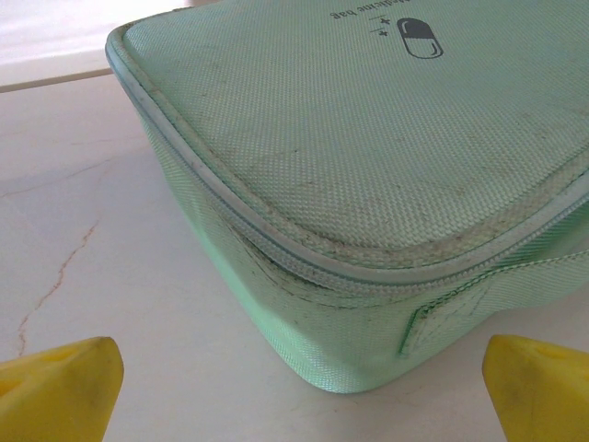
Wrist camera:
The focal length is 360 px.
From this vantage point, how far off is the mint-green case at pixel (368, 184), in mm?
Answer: 100 mm or so.
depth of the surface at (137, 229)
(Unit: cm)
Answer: Depth: 21.7 cm.
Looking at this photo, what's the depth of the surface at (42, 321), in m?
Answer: About 0.179 m from the camera.
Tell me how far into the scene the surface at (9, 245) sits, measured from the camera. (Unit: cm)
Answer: The depth is 21.6 cm.
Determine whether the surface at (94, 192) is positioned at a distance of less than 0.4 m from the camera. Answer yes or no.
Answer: yes
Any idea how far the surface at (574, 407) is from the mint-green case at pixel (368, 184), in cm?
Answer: That's roughly 6.4 cm.
